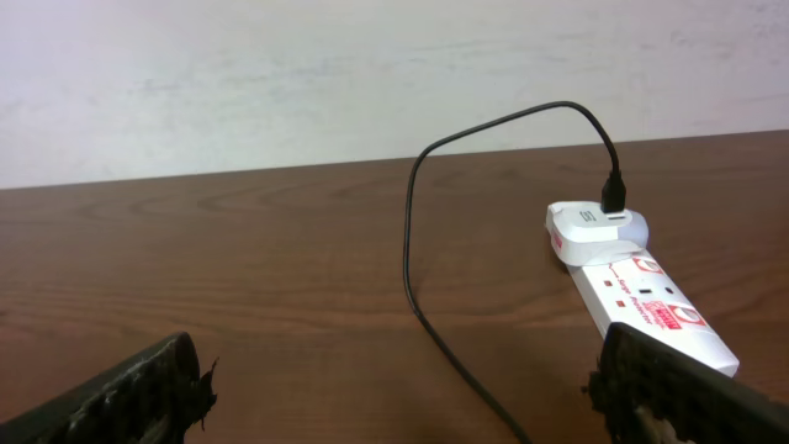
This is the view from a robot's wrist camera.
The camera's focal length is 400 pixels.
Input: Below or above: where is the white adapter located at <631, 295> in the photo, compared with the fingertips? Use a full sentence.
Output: In the photo, the white adapter located at <631, 295> is above the fingertips.
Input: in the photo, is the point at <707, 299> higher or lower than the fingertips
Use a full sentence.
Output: The point at <707, 299> is higher in the photo.
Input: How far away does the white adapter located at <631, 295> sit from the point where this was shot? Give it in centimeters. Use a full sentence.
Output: The white adapter located at <631, 295> appears at a camera distance of 28.8 centimeters.
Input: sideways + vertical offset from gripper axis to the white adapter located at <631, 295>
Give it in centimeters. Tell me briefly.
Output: Go 17.4 centimeters right and 9.8 centimeters down.
